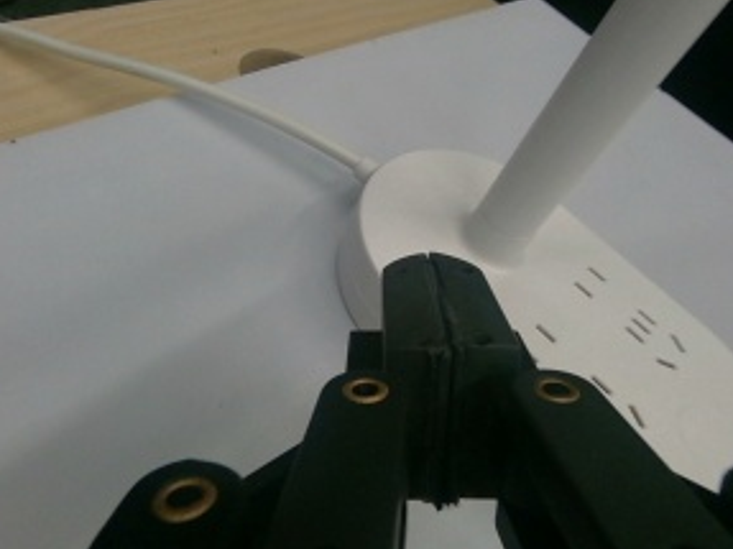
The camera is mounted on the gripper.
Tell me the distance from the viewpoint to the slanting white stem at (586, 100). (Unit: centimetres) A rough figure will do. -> 15 centimetres
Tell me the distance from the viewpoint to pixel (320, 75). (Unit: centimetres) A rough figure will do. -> 29 centimetres
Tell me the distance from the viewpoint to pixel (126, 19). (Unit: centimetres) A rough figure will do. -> 30 centimetres
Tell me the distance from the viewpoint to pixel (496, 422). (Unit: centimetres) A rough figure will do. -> 8 centimetres
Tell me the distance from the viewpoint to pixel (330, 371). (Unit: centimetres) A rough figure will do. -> 19 centimetres
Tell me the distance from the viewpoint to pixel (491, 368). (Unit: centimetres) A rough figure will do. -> 8 centimetres
